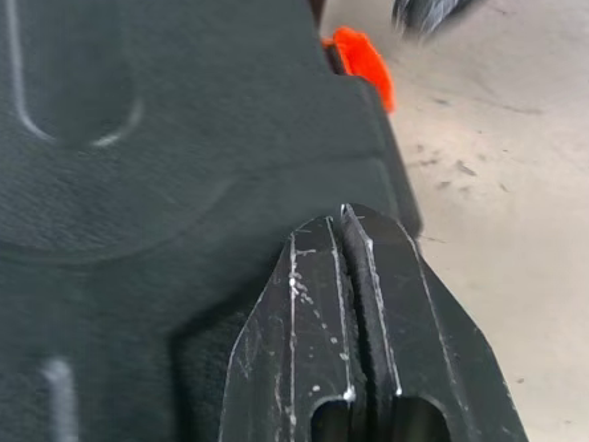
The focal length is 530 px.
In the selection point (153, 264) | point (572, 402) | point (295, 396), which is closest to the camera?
point (295, 396)

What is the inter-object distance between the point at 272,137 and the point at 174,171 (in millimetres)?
22

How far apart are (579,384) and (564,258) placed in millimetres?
42

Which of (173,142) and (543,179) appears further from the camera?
(543,179)

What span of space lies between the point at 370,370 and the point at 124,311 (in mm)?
41

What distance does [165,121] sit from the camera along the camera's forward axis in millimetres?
103

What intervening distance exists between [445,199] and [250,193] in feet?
0.32

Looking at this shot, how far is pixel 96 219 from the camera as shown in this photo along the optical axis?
8.9 cm

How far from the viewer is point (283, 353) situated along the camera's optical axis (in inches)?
2.43

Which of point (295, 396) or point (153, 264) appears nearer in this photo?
point (295, 396)

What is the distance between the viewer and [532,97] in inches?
8.22

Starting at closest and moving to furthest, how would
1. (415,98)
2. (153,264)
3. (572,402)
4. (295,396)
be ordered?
(295,396), (153,264), (572,402), (415,98)

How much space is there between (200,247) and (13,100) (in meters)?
0.05

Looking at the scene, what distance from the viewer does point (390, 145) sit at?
0.390ft

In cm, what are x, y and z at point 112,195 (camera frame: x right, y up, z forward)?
(-3.2, 0.4, 9.2)

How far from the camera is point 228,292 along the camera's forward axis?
0.287 ft

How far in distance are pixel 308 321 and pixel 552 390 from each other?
0.13m

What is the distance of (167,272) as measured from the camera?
0.09 meters

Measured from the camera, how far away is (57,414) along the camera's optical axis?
73mm

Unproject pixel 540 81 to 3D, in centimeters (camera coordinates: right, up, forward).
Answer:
(10.2, 5.8, 21.4)

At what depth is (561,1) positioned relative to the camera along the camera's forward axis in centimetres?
23.9

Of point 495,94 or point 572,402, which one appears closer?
point 572,402

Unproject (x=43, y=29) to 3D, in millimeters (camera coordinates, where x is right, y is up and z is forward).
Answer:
(-52, 40, 106)
